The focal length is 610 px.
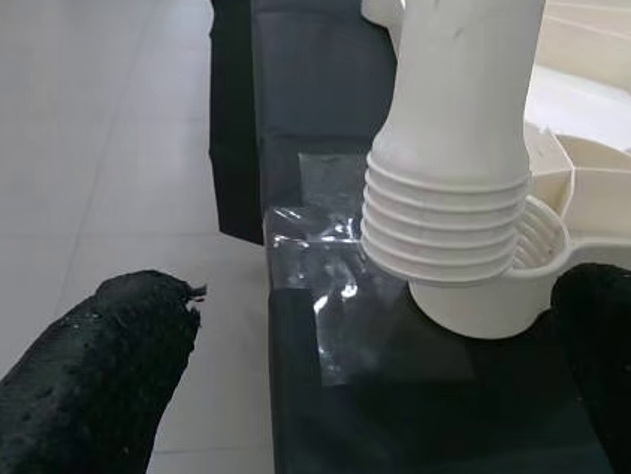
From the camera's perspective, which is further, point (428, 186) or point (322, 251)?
point (322, 251)

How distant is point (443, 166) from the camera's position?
0.603ft

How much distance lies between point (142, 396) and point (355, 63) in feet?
1.372

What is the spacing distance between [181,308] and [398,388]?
15.2 centimetres

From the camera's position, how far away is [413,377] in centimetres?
23.4

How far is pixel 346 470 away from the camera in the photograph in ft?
0.664

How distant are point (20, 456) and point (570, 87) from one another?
438 millimetres

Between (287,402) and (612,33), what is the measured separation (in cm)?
35.3

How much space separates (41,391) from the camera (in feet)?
0.211

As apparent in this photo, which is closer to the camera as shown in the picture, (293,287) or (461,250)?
(461,250)

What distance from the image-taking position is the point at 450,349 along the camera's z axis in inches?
9.68

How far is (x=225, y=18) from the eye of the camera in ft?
2.818

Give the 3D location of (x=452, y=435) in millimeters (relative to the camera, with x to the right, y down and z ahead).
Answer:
(49, 71, 215)

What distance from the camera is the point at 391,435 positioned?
214 millimetres

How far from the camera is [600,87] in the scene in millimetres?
426

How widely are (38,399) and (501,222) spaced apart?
0.157 metres

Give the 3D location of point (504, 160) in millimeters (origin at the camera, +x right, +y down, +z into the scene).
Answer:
(58, -24, 187)

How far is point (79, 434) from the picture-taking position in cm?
6.4

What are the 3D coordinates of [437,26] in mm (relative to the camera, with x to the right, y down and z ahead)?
(35, -60, 173)

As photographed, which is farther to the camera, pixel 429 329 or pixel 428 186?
pixel 429 329

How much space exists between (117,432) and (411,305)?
0.203m
